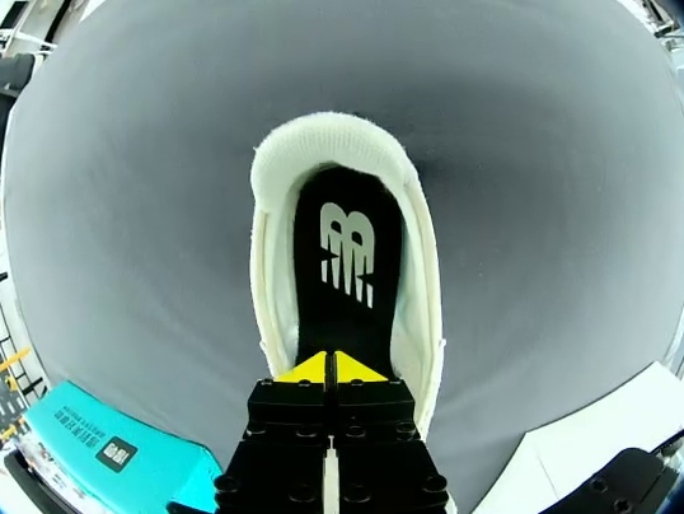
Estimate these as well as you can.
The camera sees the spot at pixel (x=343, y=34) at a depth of fifteen centimetres.
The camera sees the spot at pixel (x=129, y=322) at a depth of twenty-two centimetres.
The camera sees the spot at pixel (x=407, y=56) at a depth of fifteen centimetres.
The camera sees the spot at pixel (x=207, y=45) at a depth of sixteen centimetres.
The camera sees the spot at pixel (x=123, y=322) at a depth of twenty-two centimetres.
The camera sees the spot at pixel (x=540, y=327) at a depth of nineteen centimetres.
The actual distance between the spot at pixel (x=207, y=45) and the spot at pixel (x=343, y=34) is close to twelve centimetres.
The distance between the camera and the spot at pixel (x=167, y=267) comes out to twenty centimetres.
